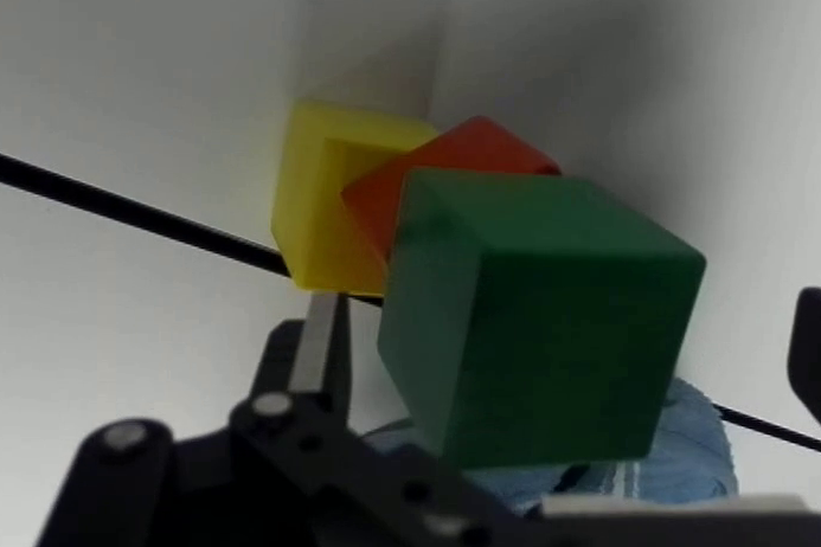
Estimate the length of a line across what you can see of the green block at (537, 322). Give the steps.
Actual span ~ 7.0 cm
Endpoints: (515, 465), (561, 177)
Span in the image = sqrt((561 - 515)**2 + (465 - 177)**2) = 292 px
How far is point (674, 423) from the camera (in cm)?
30.0
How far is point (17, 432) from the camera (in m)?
0.295
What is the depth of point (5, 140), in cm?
25.7
